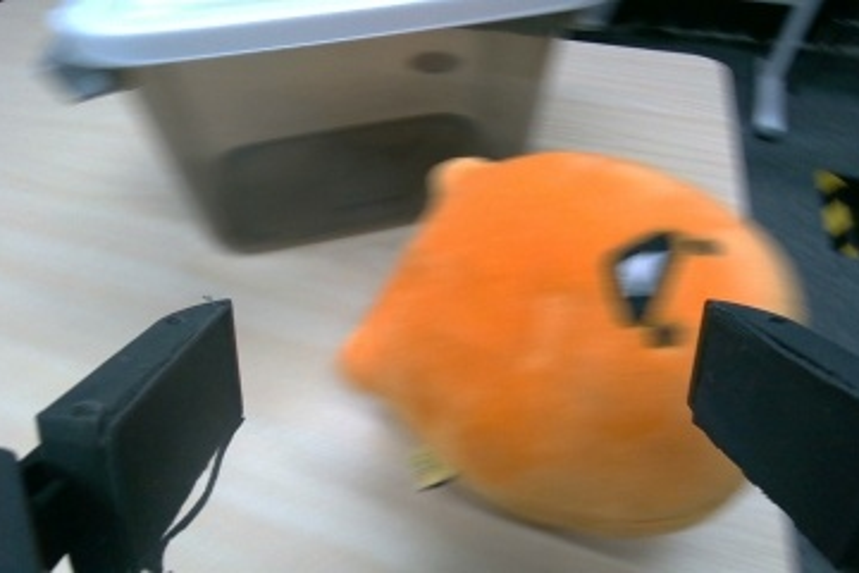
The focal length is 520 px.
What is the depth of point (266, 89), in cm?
24.1
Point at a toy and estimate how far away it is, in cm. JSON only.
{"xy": [583, 347], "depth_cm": 13.4}
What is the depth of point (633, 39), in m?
2.013
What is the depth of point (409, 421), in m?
0.177
